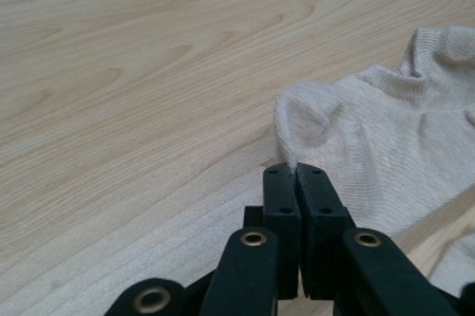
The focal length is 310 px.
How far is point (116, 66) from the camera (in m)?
0.200
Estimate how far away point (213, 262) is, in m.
0.134
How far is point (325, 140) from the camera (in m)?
0.127
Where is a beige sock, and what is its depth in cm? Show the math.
Location: (405, 131)
Edge pixels: (376, 66), (458, 192)
Span in pixels = √((458 - 376)² + (192 - 66)²) = 150 px
Real span ≈ 7.8 cm
Distance from the camera = focal length × real span / span in pixels = 310 × 7.8 / 150 = 16.1 cm
